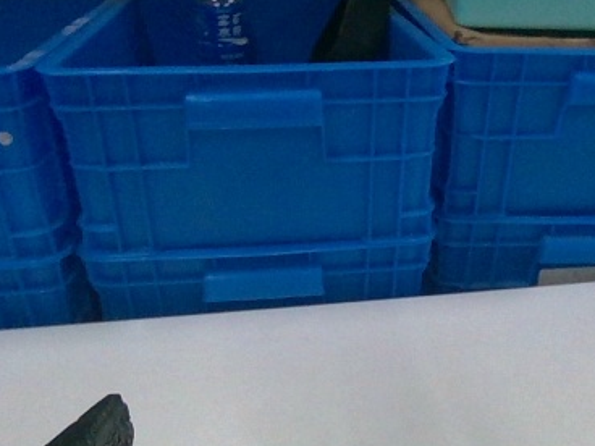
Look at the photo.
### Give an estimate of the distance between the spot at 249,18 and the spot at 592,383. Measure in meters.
roughly 0.620 m

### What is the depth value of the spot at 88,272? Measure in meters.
roughly 0.575 m

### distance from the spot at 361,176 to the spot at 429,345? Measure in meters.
roughly 0.150 m

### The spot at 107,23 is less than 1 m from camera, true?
yes

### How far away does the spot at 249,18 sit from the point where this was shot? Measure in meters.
roughly 0.867 m

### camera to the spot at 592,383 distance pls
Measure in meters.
roughly 0.471 m

